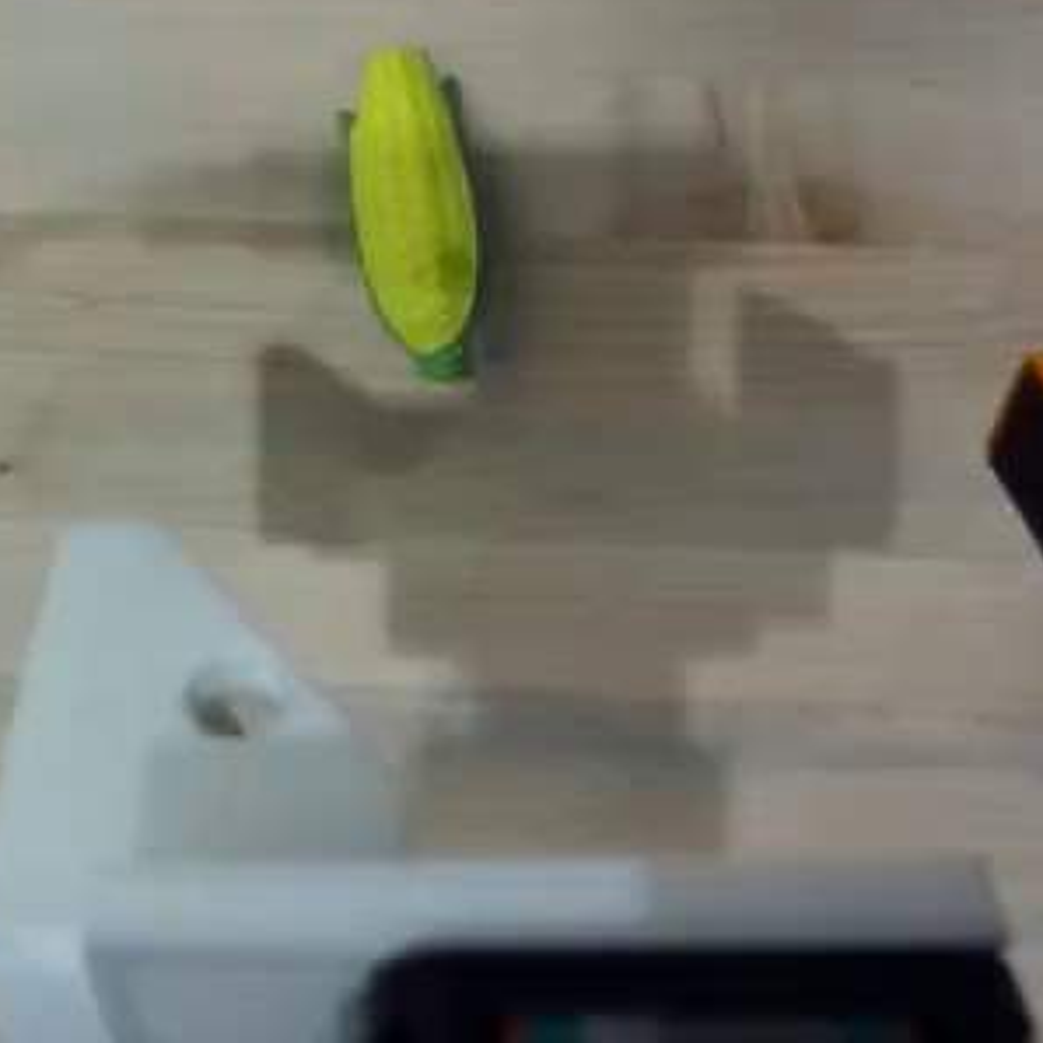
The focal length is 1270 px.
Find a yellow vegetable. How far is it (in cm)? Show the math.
Pixel: (414, 215)
Edge pixels: (398, 51), (431, 379)
Size in the image = √((431 − 398)² + (379 − 51)²) = 330 px
Actual size ≈ 8.9 cm
Depth = focal length × actual size ÷ size in the image = 1270 × 8.9 ÷ 330 = 34.3 cm
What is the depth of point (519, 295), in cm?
38.3
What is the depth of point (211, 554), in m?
0.38
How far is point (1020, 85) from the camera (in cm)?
38.7
